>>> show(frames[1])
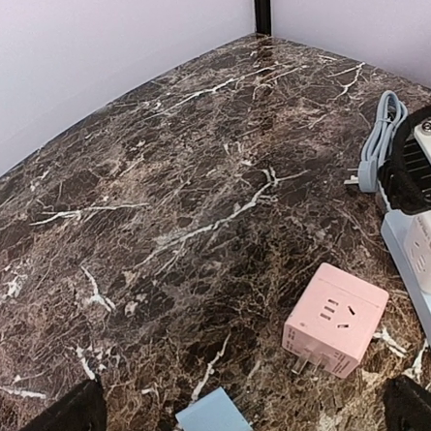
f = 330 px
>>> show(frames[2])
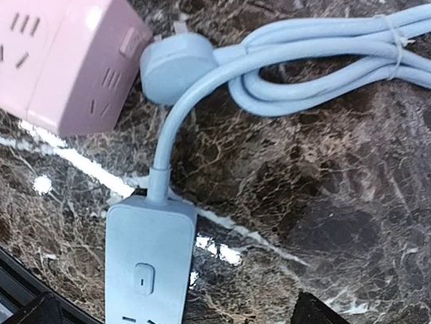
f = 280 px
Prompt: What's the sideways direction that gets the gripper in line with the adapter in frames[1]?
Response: right

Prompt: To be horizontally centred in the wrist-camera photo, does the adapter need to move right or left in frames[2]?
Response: right

